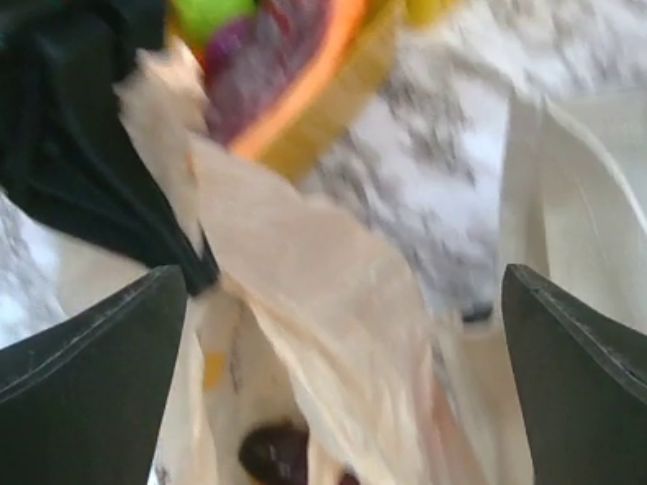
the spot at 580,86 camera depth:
54 cm
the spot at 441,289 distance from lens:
49 cm
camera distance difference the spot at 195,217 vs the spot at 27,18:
7 cm
